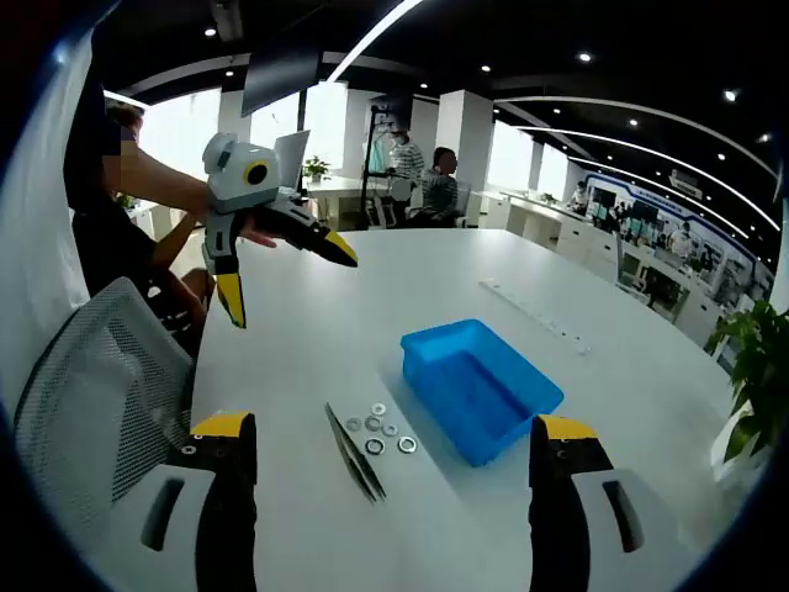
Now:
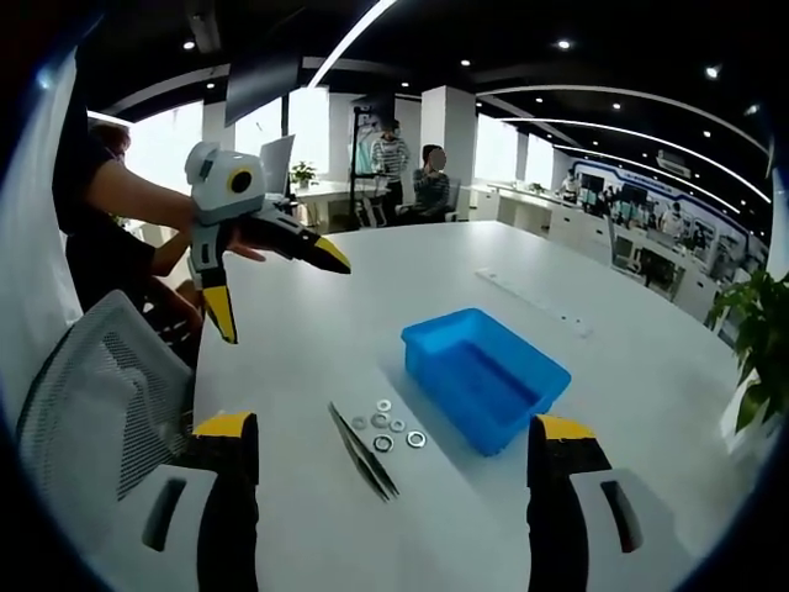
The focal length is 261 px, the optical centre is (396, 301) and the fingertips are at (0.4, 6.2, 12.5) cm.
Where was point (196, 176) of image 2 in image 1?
[214, 166]
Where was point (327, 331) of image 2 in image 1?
[330, 329]
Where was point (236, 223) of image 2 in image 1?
[250, 212]
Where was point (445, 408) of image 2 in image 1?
[438, 417]
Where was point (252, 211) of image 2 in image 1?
[265, 202]
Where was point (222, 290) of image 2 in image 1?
[234, 277]
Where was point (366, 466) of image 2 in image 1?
[356, 468]
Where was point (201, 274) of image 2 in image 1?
[215, 260]
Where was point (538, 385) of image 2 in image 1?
[531, 401]
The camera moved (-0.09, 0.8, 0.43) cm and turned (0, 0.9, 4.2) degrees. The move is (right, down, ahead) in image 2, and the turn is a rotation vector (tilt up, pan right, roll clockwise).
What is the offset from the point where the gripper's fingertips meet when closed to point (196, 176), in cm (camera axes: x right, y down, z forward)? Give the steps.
In image 1: (214, 166)
Lens distortion: too large to triangulate
Depth ≈ 17.0 cm
Right of the camera ≈ -18.7 cm
Down from the camera ≈ -11.7 cm
From the fingertips = (right, down, depth) - fingertips = (-18.7, -11.7, 17.0) - (0.4, 6.2, 12.5) = (-19.1, -17.9, 4.5) cm
Between the fingers? no
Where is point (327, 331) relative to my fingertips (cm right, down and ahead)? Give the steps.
In image 1: (330, 329)
Lens distortion: small
Without the rotation = (330, 329) rotated by (0, -0.9, -4.2) degrees = (328, 334)
Shift in y = 334 - 331 = 3 px, too small to triangulate
Depth ≈ 37.2 cm
Right of the camera ≈ -10.1 cm
Down from the camera ≈ 4.3 cm
From the fingertips = (right, down, depth) - fingertips = (-10.1, 4.3, 37.2) - (0.4, 6.2, 12.5) = (-10.5, -1.9, 24.7) cm
Between the fingers? no
